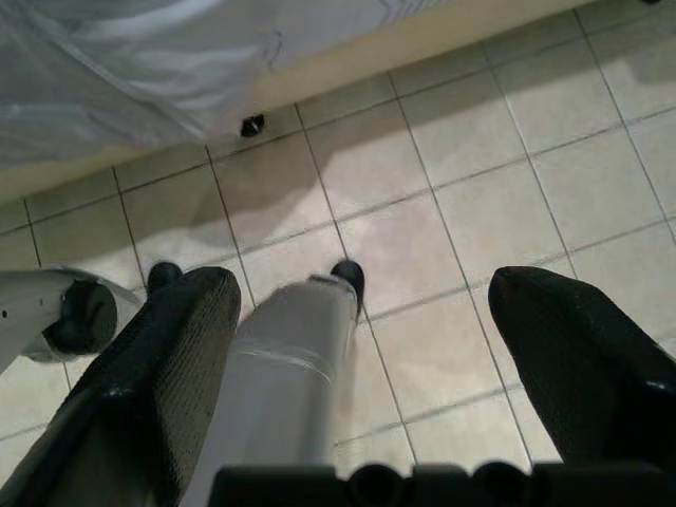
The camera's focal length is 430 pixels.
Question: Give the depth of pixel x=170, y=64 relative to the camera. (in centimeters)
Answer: 38.4 cm, roughly.

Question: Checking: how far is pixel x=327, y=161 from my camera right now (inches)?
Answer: Close to 28.9 in.

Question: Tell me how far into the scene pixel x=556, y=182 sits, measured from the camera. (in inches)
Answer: Roughly 28.7 in from the viewpoint.

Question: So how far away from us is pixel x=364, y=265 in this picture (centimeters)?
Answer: It's roughly 72.1 cm from the lens.

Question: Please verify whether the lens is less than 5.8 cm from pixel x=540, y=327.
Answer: no

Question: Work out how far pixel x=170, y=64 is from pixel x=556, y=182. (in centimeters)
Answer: About 62.9 cm, straight-line.

